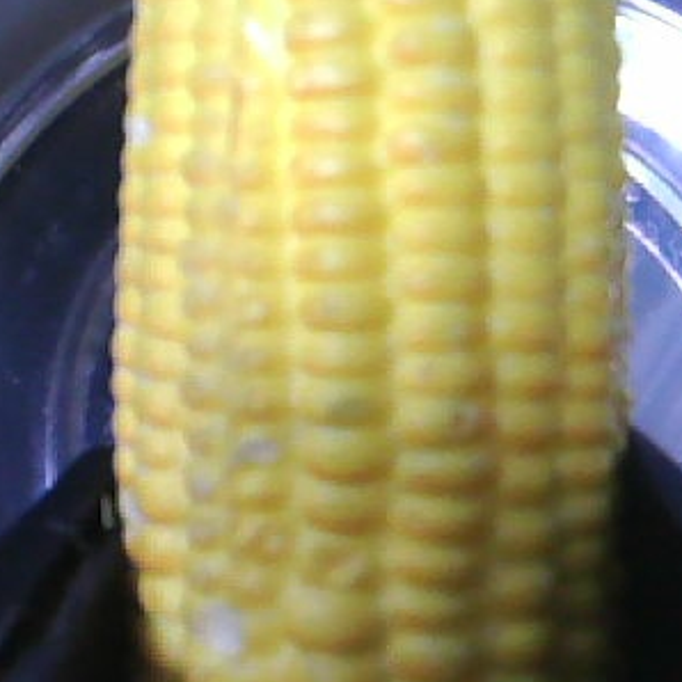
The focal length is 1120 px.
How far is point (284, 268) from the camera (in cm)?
8.3
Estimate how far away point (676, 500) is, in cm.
9.5
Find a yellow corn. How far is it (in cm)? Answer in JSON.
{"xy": [367, 305], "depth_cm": 8.1}
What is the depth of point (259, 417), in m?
0.083
